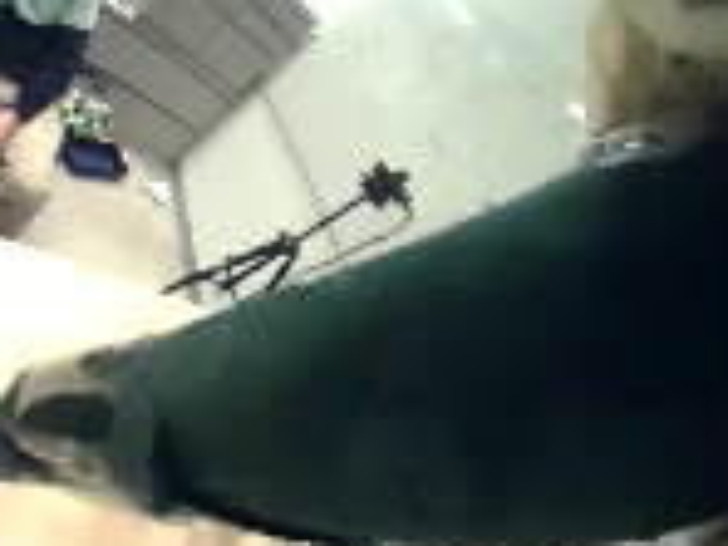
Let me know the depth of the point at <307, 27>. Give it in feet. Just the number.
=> 6.5
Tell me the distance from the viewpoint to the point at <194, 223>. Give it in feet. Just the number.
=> 6.5
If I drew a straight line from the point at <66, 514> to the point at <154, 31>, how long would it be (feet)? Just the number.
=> 7.1
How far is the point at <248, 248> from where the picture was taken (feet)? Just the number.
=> 5.7
